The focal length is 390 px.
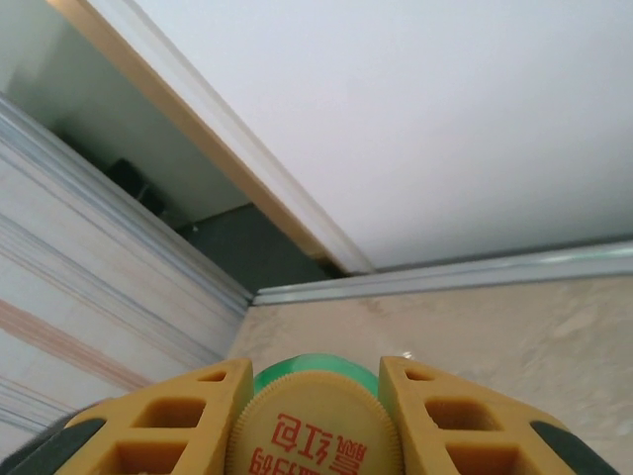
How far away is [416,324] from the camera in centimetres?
53.6

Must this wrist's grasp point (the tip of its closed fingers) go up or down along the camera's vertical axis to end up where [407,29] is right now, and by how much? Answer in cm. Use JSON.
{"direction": "up", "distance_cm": 24.2}

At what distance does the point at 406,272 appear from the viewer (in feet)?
2.052

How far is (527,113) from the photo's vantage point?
417mm

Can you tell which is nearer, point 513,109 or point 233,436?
point 233,436

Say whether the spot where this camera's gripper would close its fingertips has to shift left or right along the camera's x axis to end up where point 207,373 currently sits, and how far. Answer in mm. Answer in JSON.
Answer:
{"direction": "left", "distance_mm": 23}

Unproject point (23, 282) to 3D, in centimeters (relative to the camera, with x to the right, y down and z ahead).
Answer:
(-45.8, 7.5, 60.7)

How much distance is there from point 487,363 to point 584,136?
0.886ft

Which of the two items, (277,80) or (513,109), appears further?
(277,80)

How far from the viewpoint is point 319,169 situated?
60.0cm

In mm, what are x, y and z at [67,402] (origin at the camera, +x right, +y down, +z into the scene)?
(-398, 270, 624)

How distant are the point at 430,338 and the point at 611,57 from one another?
35.5 cm

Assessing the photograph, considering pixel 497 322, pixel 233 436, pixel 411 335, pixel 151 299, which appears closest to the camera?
pixel 233 436

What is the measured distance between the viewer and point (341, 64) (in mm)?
449

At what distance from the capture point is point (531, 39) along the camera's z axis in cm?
36.1

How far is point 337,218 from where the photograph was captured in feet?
2.233

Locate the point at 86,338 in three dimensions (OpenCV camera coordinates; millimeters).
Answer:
(-387, 176, 657)

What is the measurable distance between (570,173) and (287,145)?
1.217ft

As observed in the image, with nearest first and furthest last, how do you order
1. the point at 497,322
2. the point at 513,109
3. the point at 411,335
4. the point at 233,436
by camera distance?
the point at 233,436
the point at 513,109
the point at 497,322
the point at 411,335

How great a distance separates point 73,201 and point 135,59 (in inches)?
11.28

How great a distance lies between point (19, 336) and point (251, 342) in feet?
1.216

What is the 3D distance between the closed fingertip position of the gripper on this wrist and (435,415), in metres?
0.032

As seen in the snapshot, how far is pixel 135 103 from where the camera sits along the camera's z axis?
283.3cm

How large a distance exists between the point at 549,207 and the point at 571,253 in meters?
0.068

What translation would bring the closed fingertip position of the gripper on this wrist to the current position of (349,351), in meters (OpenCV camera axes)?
(0.052, 0.140, 0.486)

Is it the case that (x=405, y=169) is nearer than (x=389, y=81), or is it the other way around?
(x=389, y=81)

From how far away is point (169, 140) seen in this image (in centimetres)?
300.8
